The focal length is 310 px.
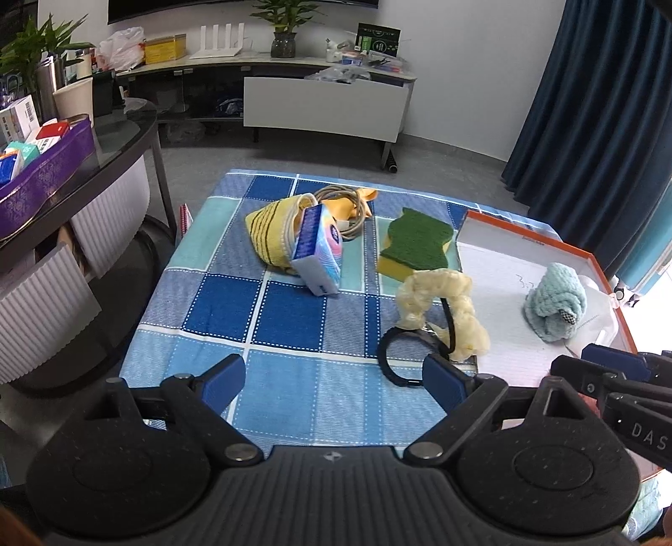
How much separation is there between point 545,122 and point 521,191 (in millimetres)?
405

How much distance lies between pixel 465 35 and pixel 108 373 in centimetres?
190.0

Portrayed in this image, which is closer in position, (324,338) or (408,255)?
(324,338)

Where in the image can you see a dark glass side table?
(105, 139)

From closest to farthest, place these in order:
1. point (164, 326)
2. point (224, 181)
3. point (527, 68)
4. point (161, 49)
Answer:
point (164, 326) → point (224, 181) → point (161, 49) → point (527, 68)

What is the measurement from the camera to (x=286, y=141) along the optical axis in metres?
1.396

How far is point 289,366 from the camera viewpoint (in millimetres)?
242

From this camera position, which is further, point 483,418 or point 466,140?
point 466,140

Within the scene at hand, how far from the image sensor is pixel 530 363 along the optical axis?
0.267 meters

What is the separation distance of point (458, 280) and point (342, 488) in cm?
21.7

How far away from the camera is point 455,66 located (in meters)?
1.204

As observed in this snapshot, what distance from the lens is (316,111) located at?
3.390ft

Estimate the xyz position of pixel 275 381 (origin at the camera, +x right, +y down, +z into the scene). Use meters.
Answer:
(-0.046, 0.073, 0.232)

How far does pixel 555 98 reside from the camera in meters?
1.016

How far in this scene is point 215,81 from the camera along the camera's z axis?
3.467 ft

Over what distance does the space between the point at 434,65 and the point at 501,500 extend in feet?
5.600

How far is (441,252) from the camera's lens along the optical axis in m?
0.321

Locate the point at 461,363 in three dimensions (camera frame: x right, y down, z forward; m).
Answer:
(0.116, 0.070, 0.263)

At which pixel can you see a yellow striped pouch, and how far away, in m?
(273, 235), 0.286 m
